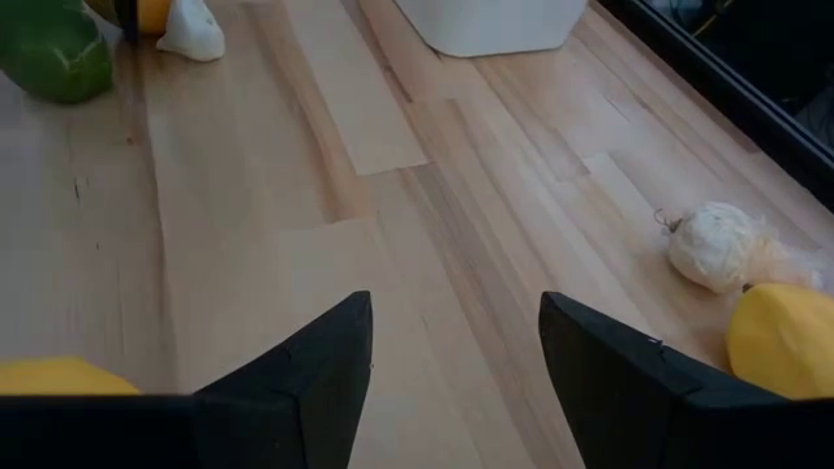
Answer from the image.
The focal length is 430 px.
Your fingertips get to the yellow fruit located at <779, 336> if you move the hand 0.13 m right, 0.04 m down and 0.05 m forward.
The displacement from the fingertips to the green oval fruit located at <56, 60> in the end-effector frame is 0.18 m left, 0.06 m up and 0.11 m forward.
